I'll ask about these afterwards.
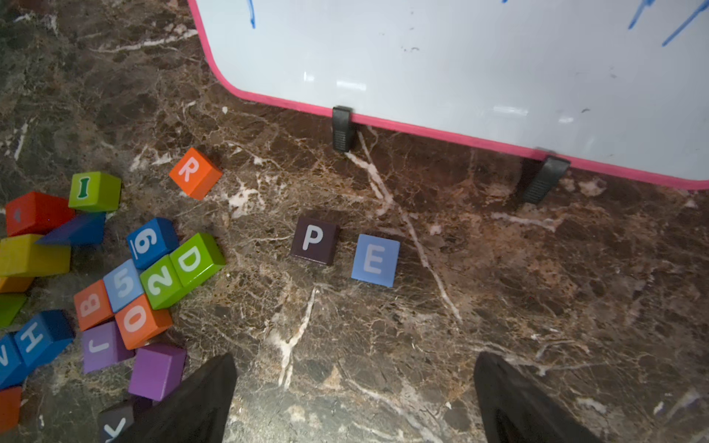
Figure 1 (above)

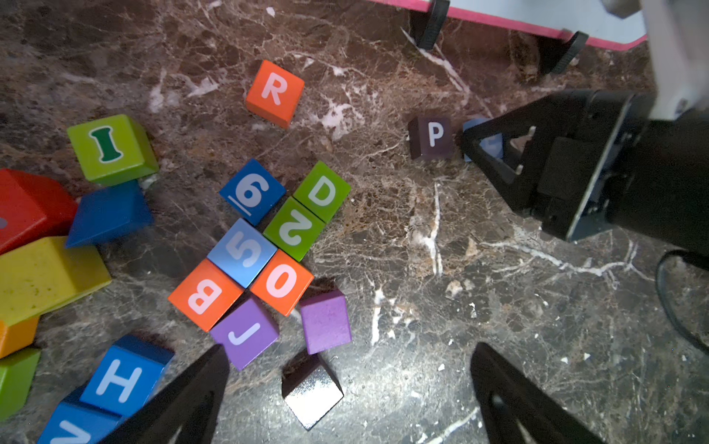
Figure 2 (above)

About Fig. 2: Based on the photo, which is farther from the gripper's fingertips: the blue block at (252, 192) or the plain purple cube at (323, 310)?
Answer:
The blue block.
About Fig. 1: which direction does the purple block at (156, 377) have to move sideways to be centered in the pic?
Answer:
Right.
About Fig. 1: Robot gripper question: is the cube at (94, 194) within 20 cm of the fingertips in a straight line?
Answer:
No.
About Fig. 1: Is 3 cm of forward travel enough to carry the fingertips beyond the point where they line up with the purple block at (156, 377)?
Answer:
No.
